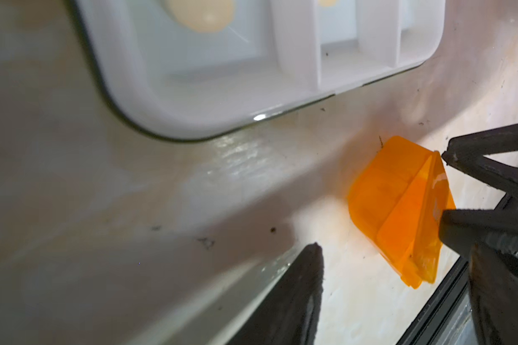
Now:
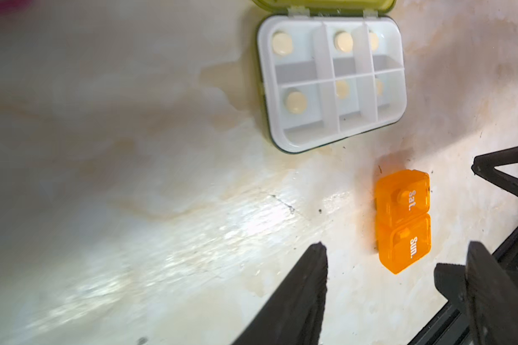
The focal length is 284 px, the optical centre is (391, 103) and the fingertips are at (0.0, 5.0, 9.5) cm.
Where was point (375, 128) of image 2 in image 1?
[388, 76]
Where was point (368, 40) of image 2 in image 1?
out of view
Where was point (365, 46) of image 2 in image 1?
out of view
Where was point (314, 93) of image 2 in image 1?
out of view
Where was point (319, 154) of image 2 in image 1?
[273, 130]
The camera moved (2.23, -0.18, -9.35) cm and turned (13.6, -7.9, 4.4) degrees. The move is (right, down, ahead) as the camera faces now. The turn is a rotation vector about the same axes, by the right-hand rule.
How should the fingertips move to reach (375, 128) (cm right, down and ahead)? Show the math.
Match in image 1: (388, 76)
Lens distortion: small
Corrected for the turn = (388, 76) rotated by (-13.6, 7.9, -4.4) degrees = (428, 143)
Disparity in x = 428 − 375 = 53 px
Pixels from centre = 428 − 391 = 37 px
Depth = (focal length × move right − pixels from centre × move ahead) / disparity = (284 × 2.23 − 37 × (-9.35)) / 53 = (633.32 − (-345.95)) / 53 = 979.27 / 53 = 18.5 cm
Right of the camera = (x − centre x) × depth / focal length = (375 − 391) × 18.5 / 284 = -1.0 cm
Down from the camera = (y − centre y) × depth / focal length = (128 − 103) × 18.5 / 284 = 1.6 cm
Offset = (right, down, depth) − fingertips = (-1.0, 1.6, 18.5) − (0.0, 5.0, 9.5) = (-1.0, -3.4, 9.0) cm
Between the fingers? no
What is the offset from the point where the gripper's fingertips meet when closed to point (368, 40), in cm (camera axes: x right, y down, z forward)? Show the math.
Match in image 1: out of view, so can't triangulate
Depth by eye ≈ 17.6 cm
Right of the camera ≈ -1.4 cm
Down from the camera ≈ -3.7 cm
Offset = (right, down, depth) − fingertips = (-1.4, -3.7, 17.6) − (0.0, 5.0, 9.5) = (-1.4, -8.7, 8.1) cm
Between the fingers? no
